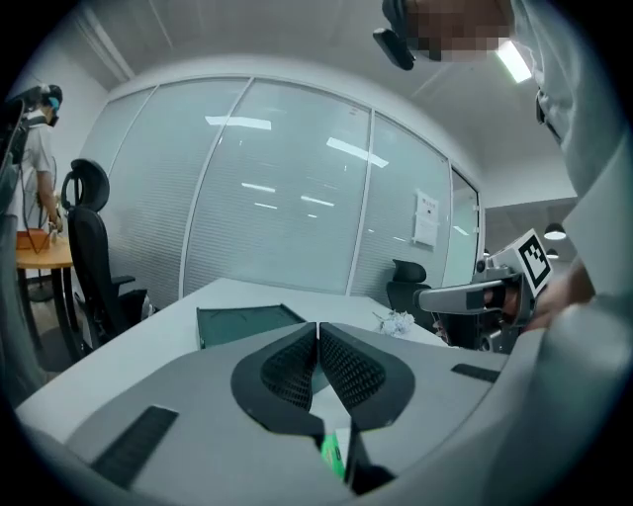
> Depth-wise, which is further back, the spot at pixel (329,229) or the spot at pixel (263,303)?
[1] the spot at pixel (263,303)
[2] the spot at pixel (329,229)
2
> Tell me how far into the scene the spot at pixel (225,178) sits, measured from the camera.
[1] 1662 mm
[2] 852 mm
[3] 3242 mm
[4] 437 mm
2
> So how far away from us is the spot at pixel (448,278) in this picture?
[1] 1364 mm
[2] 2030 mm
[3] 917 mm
1
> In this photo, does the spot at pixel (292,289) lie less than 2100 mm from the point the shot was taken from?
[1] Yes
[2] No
1
